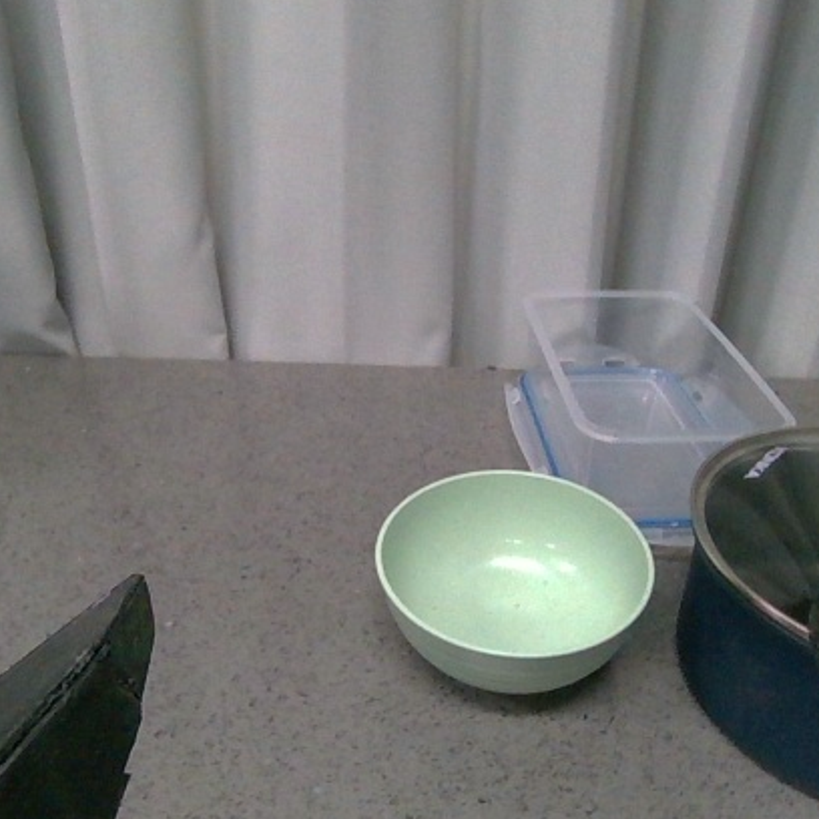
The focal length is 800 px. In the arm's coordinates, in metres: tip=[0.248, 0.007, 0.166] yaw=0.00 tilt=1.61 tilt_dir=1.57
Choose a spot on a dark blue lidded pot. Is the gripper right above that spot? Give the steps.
Dark blue lidded pot: at (753, 695)
Going straight down, the gripper lands: below the picture
Gap right in the picture ≈ 0.140 m
Gap up in the picture ≈ 0.171 m
Picture right, in the arm's axes = (cos(yaw), sin(yaw)) = (cos(0.00), sin(0.00)) = (1.000, 0.000)
Picture up, in the arm's axes = (-sin(yaw), cos(yaw)) = (0.000, 1.000)
Move = gap right × picture right + gap up × picture up = 0.140 × (1.000, 0.000) + 0.171 × (0.000, 1.000) = (0.140, 0.171) m
Target = tip + move = (0.248, 0.007) + (0.140, 0.171) = (0.388, 0.178) m
Length of the move = √(0.140² + 0.171²) = 0.221 m
Lined up (within 0.02 m)? 0.221 ≥ 0.02, so no
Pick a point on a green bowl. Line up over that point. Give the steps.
Green bowl: at (514, 577)
Going straight down, the gripper lands: below the picture
Gap right in the picture ≈ 0.050 m
Gap up in the picture ≈ 0.278 m
Picture right, in the arm's axes = (cos(yaw), sin(yaw)) = (cos(0.00), sin(0.00)) = (1.000, 0.000)
Picture up, in the arm's axes = (-sin(yaw), cos(yaw)) = (0.000, 1.000)
Move = gap right × picture right + gap up × picture up = 0.050 × (1.000, 0.000) + 0.278 × (0.000, 1.000) = (0.050, 0.278) m
Target = tip + move = (0.248, 0.007) + (0.050, 0.278) = (0.298, 0.285) m
Length of the move = √(0.050² + 0.278²) = 0.282 m
Lined up before moving (within 0.02 m)? 0.282 ≥ 0.02, so no
